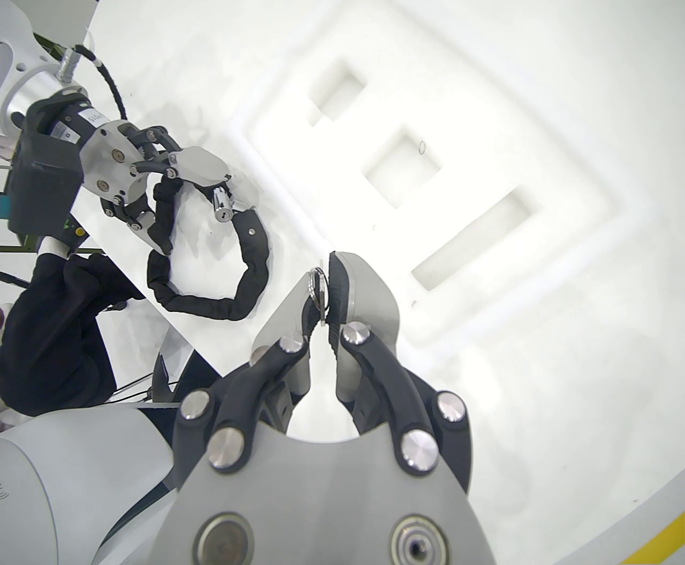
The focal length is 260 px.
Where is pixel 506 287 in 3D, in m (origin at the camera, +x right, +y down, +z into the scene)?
(0.130, 0.014, 0.190)

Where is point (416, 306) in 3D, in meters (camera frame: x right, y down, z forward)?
(0.068, 0.031, 0.216)

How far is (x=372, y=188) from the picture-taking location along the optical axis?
0.220 m

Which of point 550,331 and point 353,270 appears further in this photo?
point 550,331

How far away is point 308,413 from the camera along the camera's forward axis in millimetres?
302

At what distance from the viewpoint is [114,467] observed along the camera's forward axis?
319 millimetres

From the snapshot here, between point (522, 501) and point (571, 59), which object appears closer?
point (571, 59)

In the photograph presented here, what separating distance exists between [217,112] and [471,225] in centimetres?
32.4

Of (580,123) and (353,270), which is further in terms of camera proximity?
(580,123)

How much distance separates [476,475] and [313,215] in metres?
0.300

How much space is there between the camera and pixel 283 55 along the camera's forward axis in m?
0.229

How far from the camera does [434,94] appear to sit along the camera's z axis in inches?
7.83

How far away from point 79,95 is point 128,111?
217 millimetres

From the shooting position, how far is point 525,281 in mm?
185

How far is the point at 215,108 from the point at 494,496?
20.94 inches

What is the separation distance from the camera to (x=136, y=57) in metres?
0.363

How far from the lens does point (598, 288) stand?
0.187 metres
